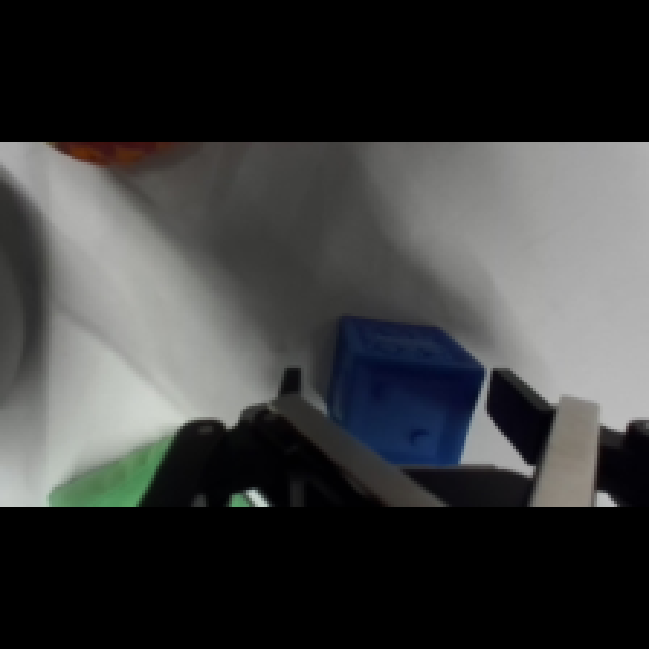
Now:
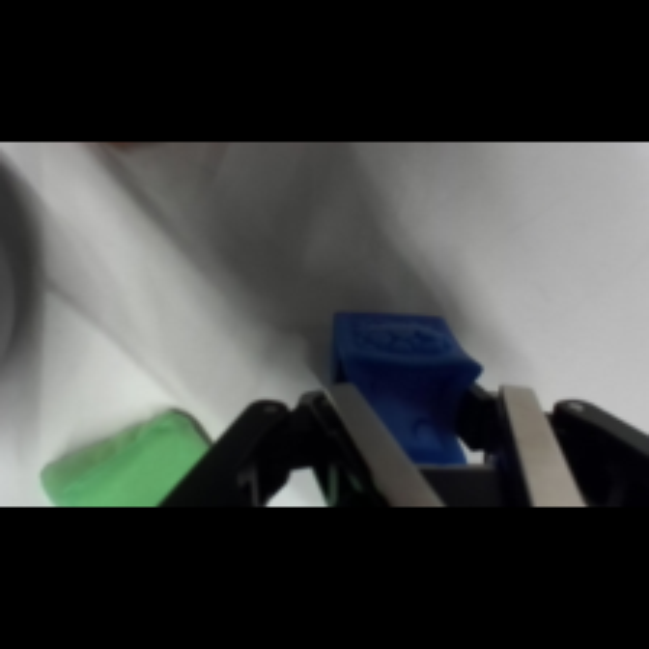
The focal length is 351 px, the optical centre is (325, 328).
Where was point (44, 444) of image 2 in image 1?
[52, 469]
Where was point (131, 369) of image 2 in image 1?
[141, 388]
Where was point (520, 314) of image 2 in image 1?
[535, 318]
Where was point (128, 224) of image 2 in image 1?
[137, 241]
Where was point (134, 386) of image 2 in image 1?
[144, 406]
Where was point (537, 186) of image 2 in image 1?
[547, 189]
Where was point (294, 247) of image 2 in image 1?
[304, 259]
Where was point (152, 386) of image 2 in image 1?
[162, 405]
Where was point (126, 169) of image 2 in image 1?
[133, 187]
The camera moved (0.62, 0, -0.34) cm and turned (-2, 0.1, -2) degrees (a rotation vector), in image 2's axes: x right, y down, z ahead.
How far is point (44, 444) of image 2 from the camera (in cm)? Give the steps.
Same point in image 1: (52, 469)
Lens distortion: small
Without the rotation = (52, 469) rotated by (2, -0.1, 2) degrees = (50, 446)
Disparity in x = 50 - 44 = 6 px, too small to triangulate
Depth ≈ 20.6 cm
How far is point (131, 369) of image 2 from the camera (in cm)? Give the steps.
Same point in image 1: (141, 388)
Lens distortion: small
Without the rotation = (141, 388) rotated by (2, -0.1, 2) degrees = (139, 369)
Disparity in x = 139 - 131 = 8 px, too small to triangulate
Depth ≈ 19.2 cm
